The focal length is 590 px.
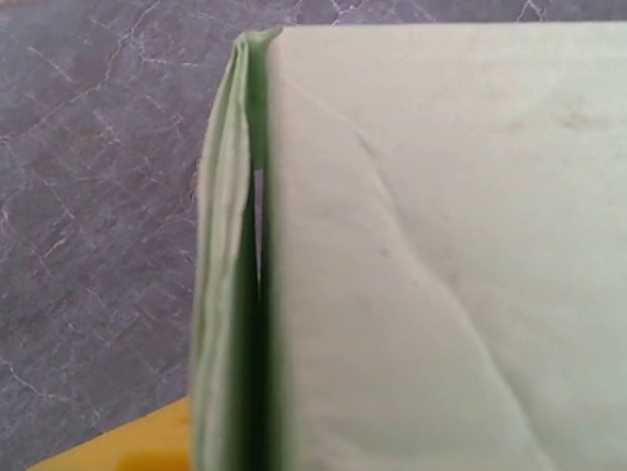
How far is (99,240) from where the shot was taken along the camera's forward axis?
0.183 meters

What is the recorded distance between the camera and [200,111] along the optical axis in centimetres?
21.8

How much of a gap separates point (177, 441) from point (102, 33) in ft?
0.622

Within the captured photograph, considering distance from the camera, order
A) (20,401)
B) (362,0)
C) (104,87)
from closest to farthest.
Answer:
(20,401), (104,87), (362,0)

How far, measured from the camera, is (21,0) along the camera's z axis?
21.5 centimetres

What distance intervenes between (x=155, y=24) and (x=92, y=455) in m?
0.197

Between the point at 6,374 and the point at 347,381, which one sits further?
the point at 6,374

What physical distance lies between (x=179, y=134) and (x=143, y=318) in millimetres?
71

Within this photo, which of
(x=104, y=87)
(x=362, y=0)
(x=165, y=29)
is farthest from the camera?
(x=362, y=0)

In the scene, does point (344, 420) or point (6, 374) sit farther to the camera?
point (6, 374)

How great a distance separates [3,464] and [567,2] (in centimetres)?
33.8

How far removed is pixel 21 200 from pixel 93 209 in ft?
0.074

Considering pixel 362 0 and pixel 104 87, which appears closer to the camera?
pixel 104 87

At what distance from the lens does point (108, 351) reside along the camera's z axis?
17.0 centimetres

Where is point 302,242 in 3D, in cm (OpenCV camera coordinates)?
(-0.2, 0.1, 7.3)

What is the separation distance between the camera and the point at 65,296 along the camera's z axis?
0.172m

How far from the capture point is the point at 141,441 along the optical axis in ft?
0.252

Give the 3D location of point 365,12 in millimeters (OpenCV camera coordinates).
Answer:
(24, -104, 272)

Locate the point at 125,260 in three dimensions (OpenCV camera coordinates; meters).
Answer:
(-0.060, 0.008, 0.183)

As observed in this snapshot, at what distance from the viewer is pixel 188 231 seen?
195mm

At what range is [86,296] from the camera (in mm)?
174

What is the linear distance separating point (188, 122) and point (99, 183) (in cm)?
4.2

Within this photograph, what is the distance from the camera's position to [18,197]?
0.181m
